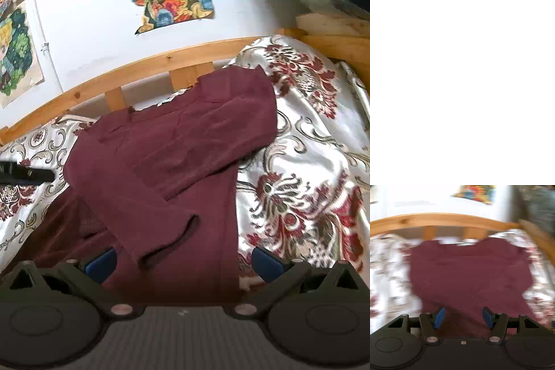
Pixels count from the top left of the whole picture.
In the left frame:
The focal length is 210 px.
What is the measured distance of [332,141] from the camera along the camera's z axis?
22.3 cm

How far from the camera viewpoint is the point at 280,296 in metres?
0.059

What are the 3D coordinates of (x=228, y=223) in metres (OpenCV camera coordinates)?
(0.045, 0.040, 0.217)

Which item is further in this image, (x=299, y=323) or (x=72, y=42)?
(x=72, y=42)

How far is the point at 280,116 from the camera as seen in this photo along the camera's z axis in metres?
0.285

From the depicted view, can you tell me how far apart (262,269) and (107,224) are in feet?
0.699

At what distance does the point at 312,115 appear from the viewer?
9.87 inches

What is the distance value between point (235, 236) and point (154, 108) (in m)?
0.401

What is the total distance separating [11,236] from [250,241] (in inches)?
18.16

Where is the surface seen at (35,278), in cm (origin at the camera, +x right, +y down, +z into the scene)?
(-5.8, 3.5, 6.1)

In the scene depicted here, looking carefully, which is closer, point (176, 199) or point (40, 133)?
point (176, 199)

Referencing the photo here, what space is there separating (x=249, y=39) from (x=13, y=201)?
72.6 cm

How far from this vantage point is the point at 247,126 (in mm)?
284

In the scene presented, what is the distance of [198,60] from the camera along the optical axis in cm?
48.9

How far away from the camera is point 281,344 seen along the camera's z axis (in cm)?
3.6

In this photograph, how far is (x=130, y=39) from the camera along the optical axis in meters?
0.508

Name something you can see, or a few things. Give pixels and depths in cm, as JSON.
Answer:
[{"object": "flowered bedspread", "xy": [310, 176], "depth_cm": 20.1}, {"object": "wooden bed rail", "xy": [139, 71], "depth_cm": 50.6}]

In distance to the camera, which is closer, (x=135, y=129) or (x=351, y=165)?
(x=351, y=165)
